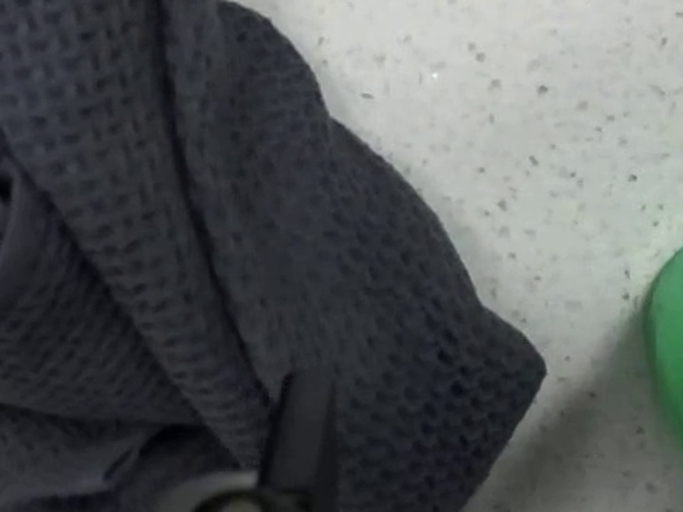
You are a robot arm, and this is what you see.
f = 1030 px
Is the camera closer to the spot at [682, 58] than to the spot at [125, 86]? Reply YES or NO. NO.
distance from camera to the spot at [501, 348]? Around 9 in.
camera to the spot at [58, 238] longer than camera to the spot at [672, 28]? Reply YES or NO. NO.
Please report the distance between the lens and the spot at [127, 326]. Around 8 in.
I want to know how far the spot at [20, 303] is from the camera. Around 8 in.
